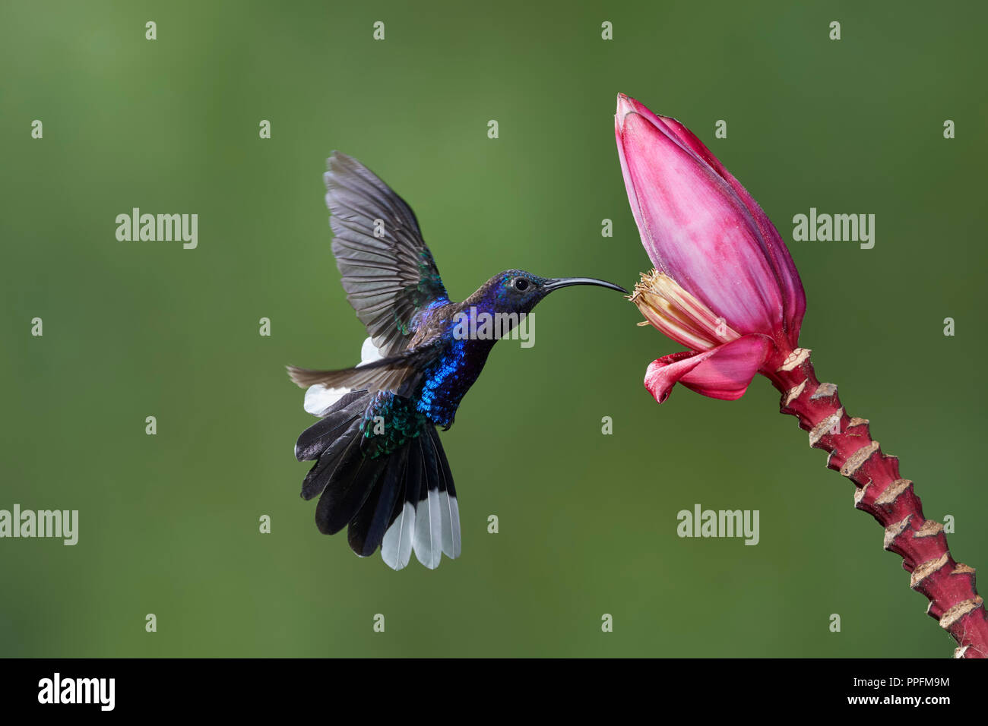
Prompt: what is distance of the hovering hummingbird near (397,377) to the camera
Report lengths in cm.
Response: 48.5 cm.

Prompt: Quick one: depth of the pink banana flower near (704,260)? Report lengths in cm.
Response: 36.1 cm.

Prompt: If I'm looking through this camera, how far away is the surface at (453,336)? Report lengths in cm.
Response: 48.8 cm.

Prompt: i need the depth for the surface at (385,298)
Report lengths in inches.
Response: 21.4 in.

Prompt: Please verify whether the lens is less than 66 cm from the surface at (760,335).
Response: Yes.

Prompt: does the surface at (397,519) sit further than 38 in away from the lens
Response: No.

